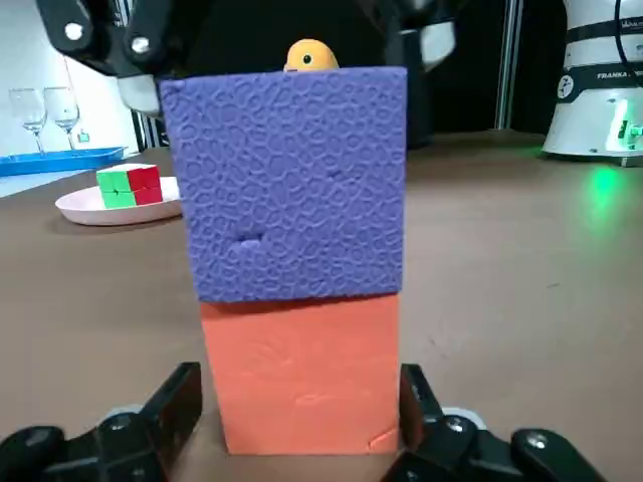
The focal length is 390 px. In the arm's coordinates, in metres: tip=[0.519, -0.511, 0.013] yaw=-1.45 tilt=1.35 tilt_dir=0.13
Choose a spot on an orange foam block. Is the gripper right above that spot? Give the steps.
Orange foam block: pixel (300, 373)
Going straight down, the gripper lands at: (305, 402)
Gap right in the image ~ 0.002 m
Gap up in the image ~ -0.023 m (measured parallel to the ground, though from here the point appears above the landing spot)
Image right, in the arm's axes = (cos(yaw), sin(yaw)) = (cos(-1.45), sin(-1.45)) = (0.121, -0.993)
Image up, in the arm's axes = (-sin(yaw), cos(yaw)) = (0.993, 0.121)
Move = gap right * image right + gap up * image up = 0.002 * (0.121, -0.993) + (-0.023) * (0.993, 0.121) = (-0.023, -0.005) m
New position = tip + move = (0.519, -0.511) + (-0.023, -0.005) = (0.496, -0.516) m
Length of the move = sqrt((-0.023)**2 + (-0.005)**2) = 0.024 m
Lined up (within 0.02 m)? 0.024 >= 0.02, so no
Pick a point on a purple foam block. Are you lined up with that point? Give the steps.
Purple foam block: pixel (292, 181)
Going straight down, the gripper lands at: (305, 402)
Gap right in the image ~ 0.005 m (measured parallel to the ground, though from here the point appears left of the landing spot)
Gap up in the image ~ -0.024 m (measured parallel to the ground, though from here the point appears above the landing spot)
Image right, in the arm's axes = (cos(yaw), sin(yaw)) = (cos(-1.45), sin(-1.45)) = (0.121, -0.993)
Image up, in the arm's axes = (-sin(yaw), cos(yaw)) = (0.993, 0.121)
Move = gap right * image right + gap up * image up = 0.005 * (0.121, -0.993) + (-0.024) * (0.993, 0.121) = (-0.023, -0.008) m
New position = tip + move = (0.519, -0.511) + (-0.023, -0.008) = (0.496, -0.519) m
Length of the move = sqrt((-0.023)**2 + (-0.008)**2) = 0.024 m
Lined up (within 0.02 m)? 0.024 >= 0.02, so no
